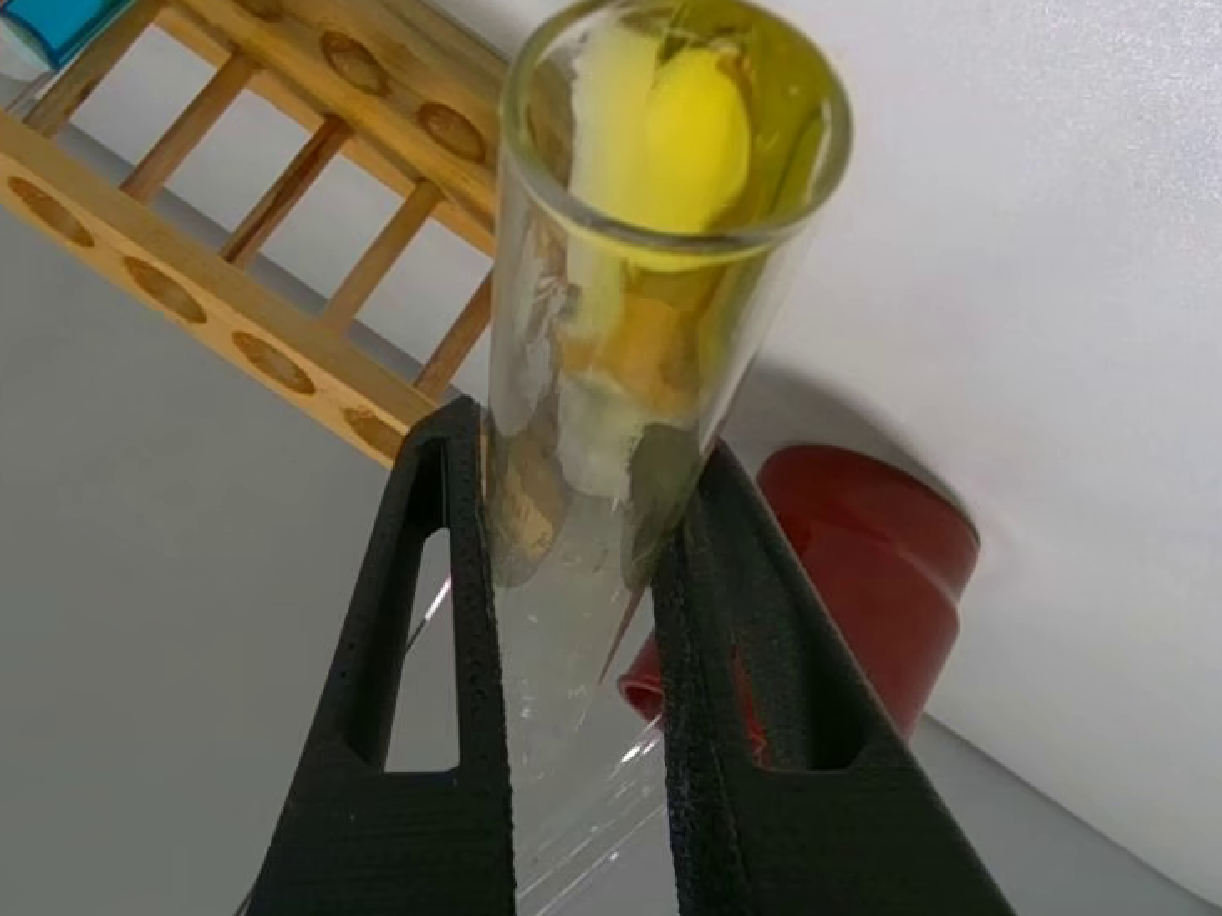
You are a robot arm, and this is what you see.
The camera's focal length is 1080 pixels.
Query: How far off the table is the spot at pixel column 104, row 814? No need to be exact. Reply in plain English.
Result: Measured up from the table, the spot at pixel column 104, row 814 is at 9 in.
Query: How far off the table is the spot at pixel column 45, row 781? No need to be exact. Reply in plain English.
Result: Relative to the table, the height of the spot at pixel column 45, row 781 is 9 in.
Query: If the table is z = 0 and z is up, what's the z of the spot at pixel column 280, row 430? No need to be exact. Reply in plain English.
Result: Measured up from the table, the spot at pixel column 280, row 430 is at 2 in.
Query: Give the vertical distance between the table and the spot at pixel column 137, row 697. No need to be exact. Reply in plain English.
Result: Relative to the table, the height of the spot at pixel column 137, row 697 is 7 in.
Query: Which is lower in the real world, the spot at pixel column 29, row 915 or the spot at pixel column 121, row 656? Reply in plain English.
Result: The one that's lower is the spot at pixel column 121, row 656.
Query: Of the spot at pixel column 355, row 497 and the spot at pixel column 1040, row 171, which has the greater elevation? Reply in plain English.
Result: The one that's higher is the spot at pixel column 355, row 497.
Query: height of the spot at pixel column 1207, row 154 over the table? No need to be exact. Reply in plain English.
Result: Measured up from the table, the spot at pixel column 1207, row 154 is at 0 in.
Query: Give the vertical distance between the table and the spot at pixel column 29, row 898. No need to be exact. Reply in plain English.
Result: Measured up from the table, the spot at pixel column 29, row 898 is at 10 in.
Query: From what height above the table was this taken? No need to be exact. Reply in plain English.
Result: The lens's height over the table is 6 in.
